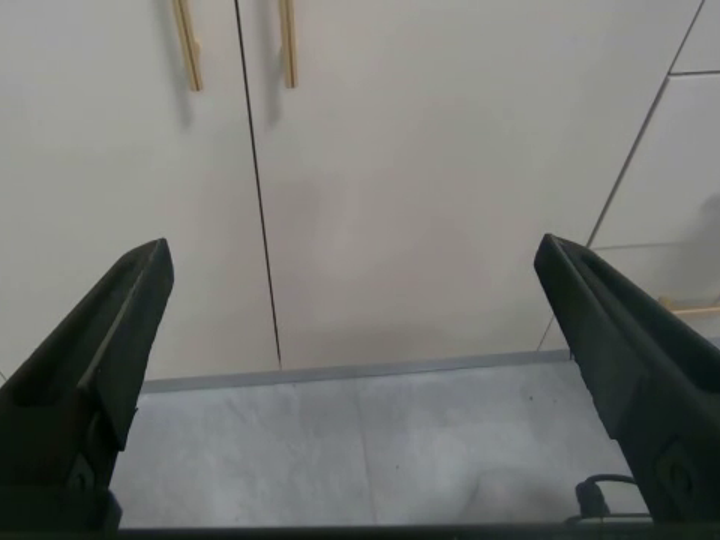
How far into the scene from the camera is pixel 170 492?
0.68m

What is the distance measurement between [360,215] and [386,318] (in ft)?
0.62

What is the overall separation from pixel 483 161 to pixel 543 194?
0.10m

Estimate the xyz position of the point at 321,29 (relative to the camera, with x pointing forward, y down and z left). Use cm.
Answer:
(41.0, -20.2, 3.3)

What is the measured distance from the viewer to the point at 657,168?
584 mm

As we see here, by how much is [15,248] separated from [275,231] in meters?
0.28

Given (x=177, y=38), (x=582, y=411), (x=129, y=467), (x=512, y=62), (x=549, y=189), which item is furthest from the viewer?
(x=582, y=411)

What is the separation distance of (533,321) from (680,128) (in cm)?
31.4

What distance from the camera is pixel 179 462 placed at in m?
0.71

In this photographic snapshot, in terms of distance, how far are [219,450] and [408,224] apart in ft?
1.50

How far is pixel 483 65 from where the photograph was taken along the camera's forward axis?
0.46 metres

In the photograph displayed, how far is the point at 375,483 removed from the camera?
0.72 metres

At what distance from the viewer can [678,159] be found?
57.9cm

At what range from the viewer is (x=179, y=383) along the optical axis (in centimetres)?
77.9

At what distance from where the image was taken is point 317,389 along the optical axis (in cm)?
82.5

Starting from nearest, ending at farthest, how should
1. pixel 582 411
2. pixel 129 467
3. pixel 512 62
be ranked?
pixel 512 62, pixel 129 467, pixel 582 411

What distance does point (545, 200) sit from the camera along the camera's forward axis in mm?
587

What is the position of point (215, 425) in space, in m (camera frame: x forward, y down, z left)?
(0.760, 0.247, 0.232)

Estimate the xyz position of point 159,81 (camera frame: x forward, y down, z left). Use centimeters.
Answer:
(41.4, -16.4, 17.5)

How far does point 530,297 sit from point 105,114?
1.882 ft

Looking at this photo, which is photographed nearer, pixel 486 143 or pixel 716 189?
pixel 486 143

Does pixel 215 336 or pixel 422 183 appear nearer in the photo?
pixel 422 183

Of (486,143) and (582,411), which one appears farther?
(582,411)
